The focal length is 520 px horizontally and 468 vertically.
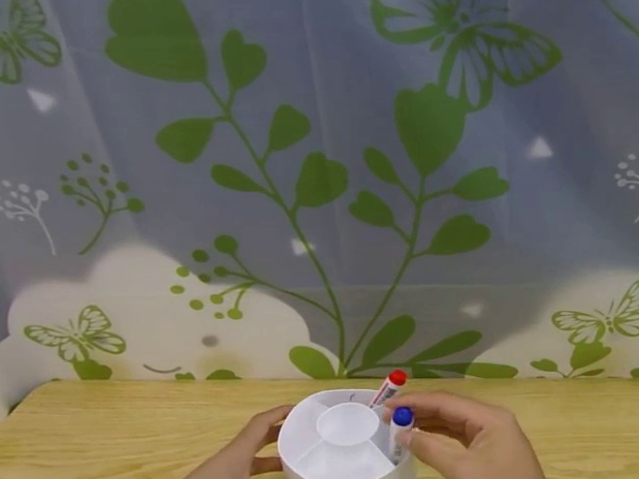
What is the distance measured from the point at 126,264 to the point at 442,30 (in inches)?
15.97

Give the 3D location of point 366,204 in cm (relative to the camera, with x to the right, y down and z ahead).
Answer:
(4.6, -3.8, 50.4)

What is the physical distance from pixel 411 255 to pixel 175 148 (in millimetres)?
244

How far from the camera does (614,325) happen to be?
530 millimetres

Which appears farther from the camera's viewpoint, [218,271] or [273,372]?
[273,372]

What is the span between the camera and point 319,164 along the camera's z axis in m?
0.49

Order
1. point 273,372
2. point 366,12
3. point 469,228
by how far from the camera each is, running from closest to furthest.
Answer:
1. point 366,12
2. point 469,228
3. point 273,372

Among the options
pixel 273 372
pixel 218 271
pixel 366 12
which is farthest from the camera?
pixel 273 372

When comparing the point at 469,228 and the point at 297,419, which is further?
the point at 469,228

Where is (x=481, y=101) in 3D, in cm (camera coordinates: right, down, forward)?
(14.3, -13.6, 45.7)

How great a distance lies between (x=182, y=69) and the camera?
0.47 m

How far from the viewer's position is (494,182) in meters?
0.47

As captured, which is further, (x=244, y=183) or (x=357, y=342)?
(x=357, y=342)

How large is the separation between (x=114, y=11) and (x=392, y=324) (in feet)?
1.33

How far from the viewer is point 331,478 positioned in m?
0.39

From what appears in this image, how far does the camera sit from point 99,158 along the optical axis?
1.747 ft

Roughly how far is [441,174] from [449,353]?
25.7cm

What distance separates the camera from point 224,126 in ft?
1.60

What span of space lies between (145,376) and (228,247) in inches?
9.94

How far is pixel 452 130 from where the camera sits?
1.501 ft

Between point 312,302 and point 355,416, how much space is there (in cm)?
17.3

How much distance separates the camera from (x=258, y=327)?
0.61 m

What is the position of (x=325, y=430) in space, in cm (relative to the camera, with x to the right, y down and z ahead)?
(0.4, 17.5, 42.1)
